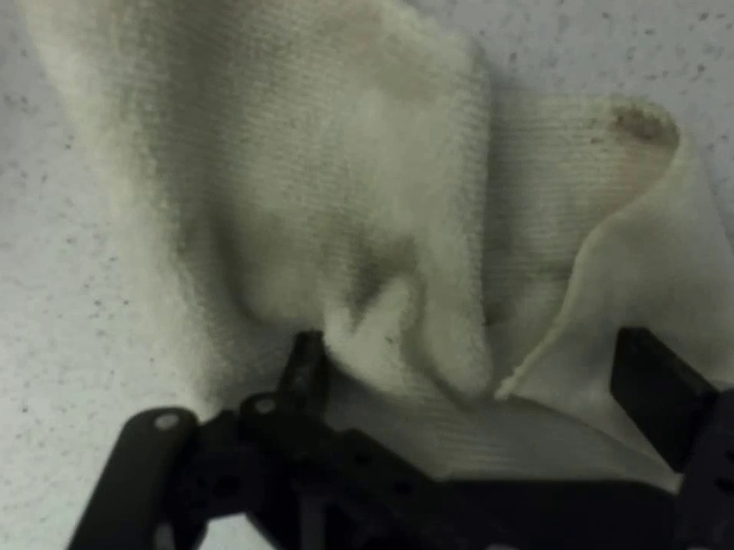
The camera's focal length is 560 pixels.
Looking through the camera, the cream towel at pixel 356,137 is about 0.13 m away.
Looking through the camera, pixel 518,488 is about 0.09 m away.
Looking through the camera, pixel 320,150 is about 0.13 m away.
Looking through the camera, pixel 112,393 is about 0.17 m away.
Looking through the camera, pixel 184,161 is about 0.13 m away.
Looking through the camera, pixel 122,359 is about 0.16 m away.
